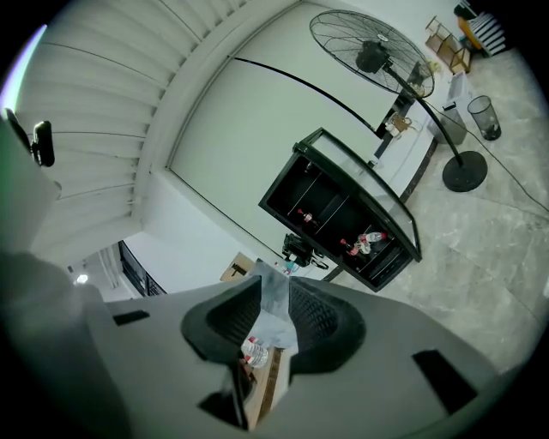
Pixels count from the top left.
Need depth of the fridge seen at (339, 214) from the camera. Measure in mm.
~937 mm
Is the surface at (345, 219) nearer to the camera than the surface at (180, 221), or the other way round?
the surface at (345, 219)
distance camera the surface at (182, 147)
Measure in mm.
~1444 mm
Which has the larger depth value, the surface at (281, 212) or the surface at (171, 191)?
the surface at (171, 191)
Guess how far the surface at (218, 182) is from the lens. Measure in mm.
~1468 mm
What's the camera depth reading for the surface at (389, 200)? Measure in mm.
~723 mm
